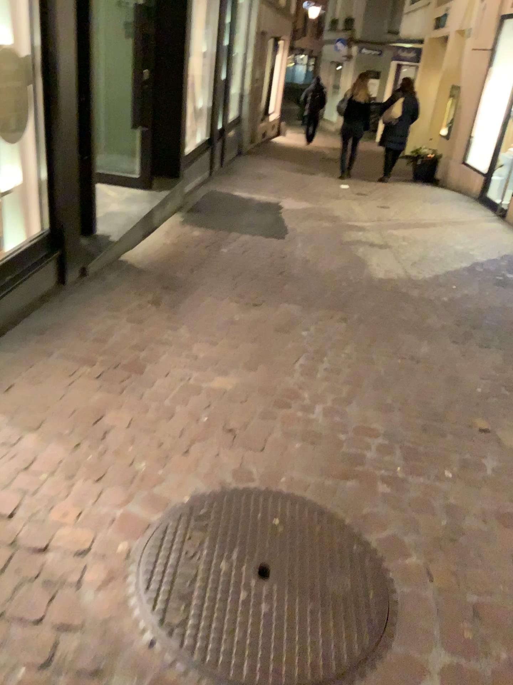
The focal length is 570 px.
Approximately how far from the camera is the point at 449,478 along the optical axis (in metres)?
2.13

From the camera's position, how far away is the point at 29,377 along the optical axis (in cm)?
238

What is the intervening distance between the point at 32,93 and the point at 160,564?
2.37 meters

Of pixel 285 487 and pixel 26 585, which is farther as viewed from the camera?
pixel 285 487

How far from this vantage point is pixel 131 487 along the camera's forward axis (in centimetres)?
184

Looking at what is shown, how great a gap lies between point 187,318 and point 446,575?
6.51 feet

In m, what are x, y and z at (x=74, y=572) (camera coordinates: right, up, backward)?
(-0.47, -0.62, -1.50)

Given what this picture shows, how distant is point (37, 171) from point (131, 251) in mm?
1288

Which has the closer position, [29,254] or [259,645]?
[259,645]

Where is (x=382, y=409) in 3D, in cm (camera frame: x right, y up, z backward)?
(57, -33, -257)

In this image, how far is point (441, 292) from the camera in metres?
4.46

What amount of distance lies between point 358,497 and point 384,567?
1.03 feet

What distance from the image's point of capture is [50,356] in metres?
2.57

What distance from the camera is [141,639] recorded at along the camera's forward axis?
1.34 m

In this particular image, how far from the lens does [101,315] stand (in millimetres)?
3072

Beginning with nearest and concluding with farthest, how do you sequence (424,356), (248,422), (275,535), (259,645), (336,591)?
(259,645), (336,591), (275,535), (248,422), (424,356)

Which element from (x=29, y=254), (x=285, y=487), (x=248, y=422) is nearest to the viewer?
(x=285, y=487)

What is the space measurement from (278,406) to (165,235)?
2.72m

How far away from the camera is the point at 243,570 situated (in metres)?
1.59

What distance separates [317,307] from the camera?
12.2ft

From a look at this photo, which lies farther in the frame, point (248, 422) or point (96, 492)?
point (248, 422)

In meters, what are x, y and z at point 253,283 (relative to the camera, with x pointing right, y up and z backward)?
(-0.01, 0.36, -3.97)

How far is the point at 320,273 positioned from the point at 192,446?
2.64 meters
